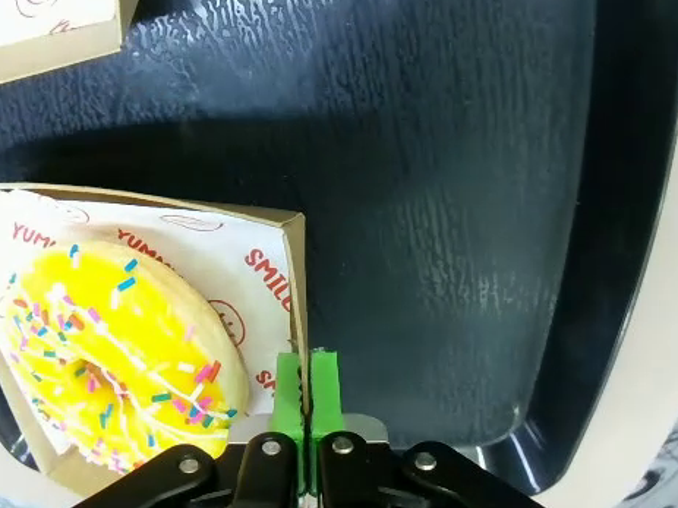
(1) Could you tell me how far apart the spot at (368, 155) and the box at (274, 265) really are?
(a) 8.8 cm
(b) 4.6 cm
Solution: (b) 4.6 cm
(2) what depth is the box at (274, 265) at
(a) 14.7 cm
(b) 7.6 cm
(c) 28.4 cm
(d) 3.9 cm
Solution: (a) 14.7 cm
(3) How much more distant from the viewpoint is the spot at (368, 155) than the spot at (675, 84)?
(a) 7.3 cm
(b) 4.2 cm
(c) 12.6 cm
Solution: (b) 4.2 cm
(4) Tell me the distance from the viewpoint to the spot at (636, 79).
(a) 7.3 cm
(b) 13.3 cm
Solution: (b) 13.3 cm
(5) Camera distance of the yellow donut at (122, 353)?
(a) 14.6 cm
(b) 48.3 cm
(c) 87.9 cm
(d) 26.5 cm
Solution: (a) 14.6 cm
(6) What distance is the spot at (276, 189) from the camera at?
(a) 4.7 cm
(b) 32.7 cm
(c) 17.1 cm
(d) 9.0 cm
Solution: (c) 17.1 cm
(7) Give me the range from the camera to the spot at (421, 128).
(a) 3.2 cm
(b) 5.4 cm
(c) 15.8 cm
(d) 9.3 cm
Solution: (c) 15.8 cm
(8) Estimate the distance that separates the spot at (421, 128) and the yellow donut at (122, 353).
(a) 11.3 cm
(b) 2.5 cm
(c) 1.2 cm
(d) 5.3 cm
Solution: (a) 11.3 cm
